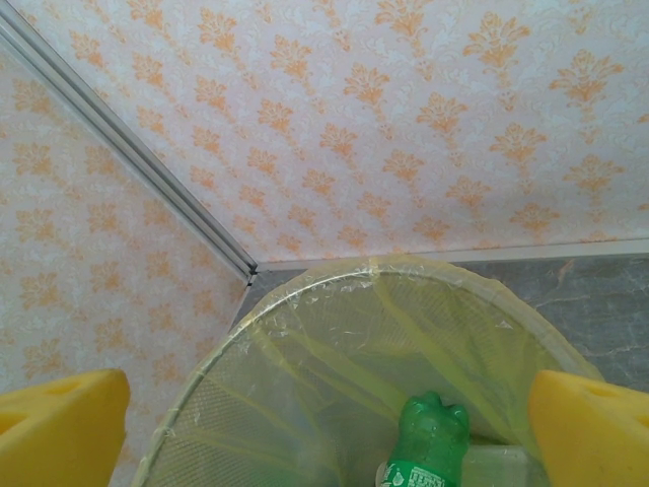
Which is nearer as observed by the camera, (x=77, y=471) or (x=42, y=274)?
(x=77, y=471)

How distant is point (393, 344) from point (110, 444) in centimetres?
24.0

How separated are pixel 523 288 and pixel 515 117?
0.713 ft

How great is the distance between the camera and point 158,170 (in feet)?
2.294

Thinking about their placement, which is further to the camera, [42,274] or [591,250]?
[42,274]

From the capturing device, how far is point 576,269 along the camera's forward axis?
19.43 inches

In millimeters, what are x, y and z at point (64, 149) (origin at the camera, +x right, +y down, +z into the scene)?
(-402, -138, 598)

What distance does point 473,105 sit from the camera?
44.0 centimetres

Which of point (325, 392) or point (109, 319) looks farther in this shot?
point (109, 319)

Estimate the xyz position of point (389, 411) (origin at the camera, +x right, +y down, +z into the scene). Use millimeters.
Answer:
(57, 160, 370)

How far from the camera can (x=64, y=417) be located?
0.234 ft

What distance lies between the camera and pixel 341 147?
0.548m

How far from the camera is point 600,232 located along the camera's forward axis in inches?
20.06

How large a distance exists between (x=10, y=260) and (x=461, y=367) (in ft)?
1.920

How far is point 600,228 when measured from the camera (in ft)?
1.661

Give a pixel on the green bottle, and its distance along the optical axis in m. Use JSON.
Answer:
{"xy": [426, 446], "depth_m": 0.329}

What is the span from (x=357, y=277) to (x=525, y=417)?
152 mm

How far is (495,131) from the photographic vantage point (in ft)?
1.491
